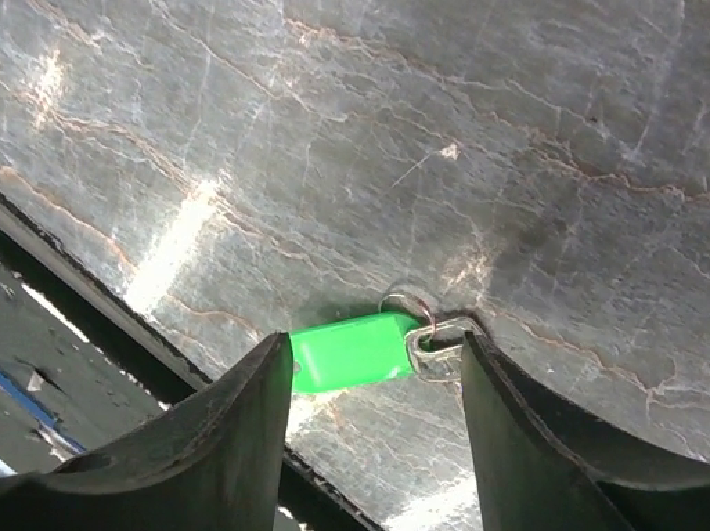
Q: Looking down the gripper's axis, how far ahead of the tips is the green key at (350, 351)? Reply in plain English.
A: Along the gripper's pointing direction, the green key at (350, 351) lies ahead of the fingertips by 0.5 in.
